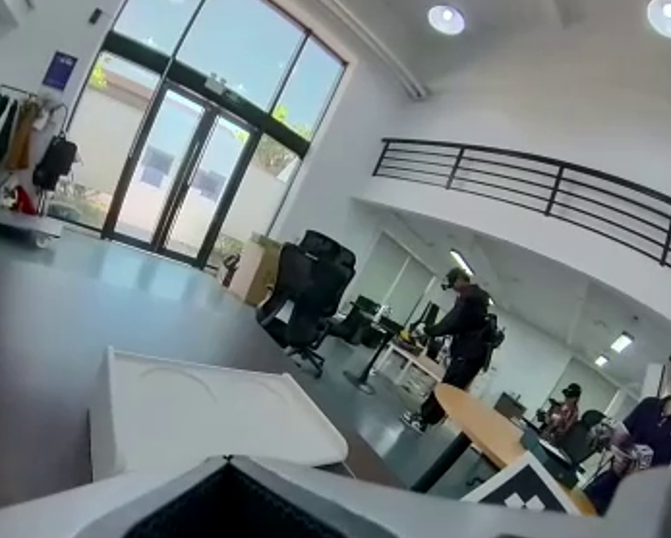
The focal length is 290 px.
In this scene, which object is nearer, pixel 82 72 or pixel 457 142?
pixel 82 72

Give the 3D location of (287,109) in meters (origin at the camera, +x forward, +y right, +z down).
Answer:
(4.796, -0.675, -2.749)

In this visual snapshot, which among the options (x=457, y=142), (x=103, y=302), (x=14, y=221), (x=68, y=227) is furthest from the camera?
(x=457, y=142)

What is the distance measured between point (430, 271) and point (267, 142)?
5.692m

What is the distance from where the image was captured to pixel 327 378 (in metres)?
2.977

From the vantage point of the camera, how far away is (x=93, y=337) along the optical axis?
32.3 centimetres

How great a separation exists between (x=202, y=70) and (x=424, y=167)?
3.881 meters

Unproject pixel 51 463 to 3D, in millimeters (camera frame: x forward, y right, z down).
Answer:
(129, -225, 163)

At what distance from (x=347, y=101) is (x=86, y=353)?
584.5 centimetres

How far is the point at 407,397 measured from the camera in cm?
395.6

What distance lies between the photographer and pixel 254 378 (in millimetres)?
323

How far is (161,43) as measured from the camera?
3103 millimetres

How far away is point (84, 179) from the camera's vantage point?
9.700 ft

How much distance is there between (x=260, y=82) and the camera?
4.317m

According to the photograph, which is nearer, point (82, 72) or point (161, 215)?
point (82, 72)

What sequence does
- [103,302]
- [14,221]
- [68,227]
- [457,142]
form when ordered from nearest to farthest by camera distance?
[103,302] < [14,221] < [68,227] < [457,142]

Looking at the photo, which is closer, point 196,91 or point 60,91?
point 60,91

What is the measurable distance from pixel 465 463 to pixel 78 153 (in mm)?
5964

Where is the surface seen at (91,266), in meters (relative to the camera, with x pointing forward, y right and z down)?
(2.341, -2.497, -0.113)

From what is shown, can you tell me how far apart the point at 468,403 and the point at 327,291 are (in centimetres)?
114.6

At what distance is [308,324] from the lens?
7.070ft

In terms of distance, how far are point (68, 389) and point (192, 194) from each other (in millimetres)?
4599

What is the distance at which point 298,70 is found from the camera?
4712 millimetres
